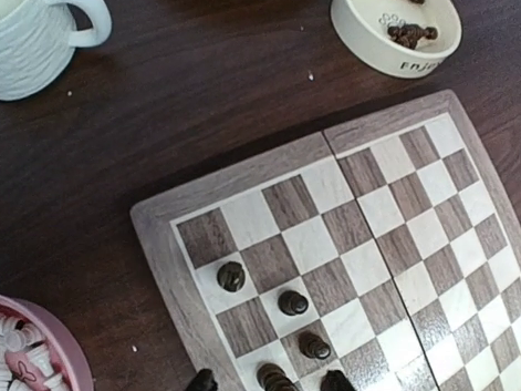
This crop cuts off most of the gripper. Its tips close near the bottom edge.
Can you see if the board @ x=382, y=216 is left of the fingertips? no
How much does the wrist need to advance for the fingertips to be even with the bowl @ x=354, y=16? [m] 0.263 m
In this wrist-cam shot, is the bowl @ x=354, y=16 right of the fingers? yes
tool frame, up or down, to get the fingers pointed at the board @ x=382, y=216 down
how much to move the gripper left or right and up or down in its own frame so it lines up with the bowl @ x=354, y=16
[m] right by 0.070 m / up by 0.106 m
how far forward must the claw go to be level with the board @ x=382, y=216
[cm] 16.3 cm
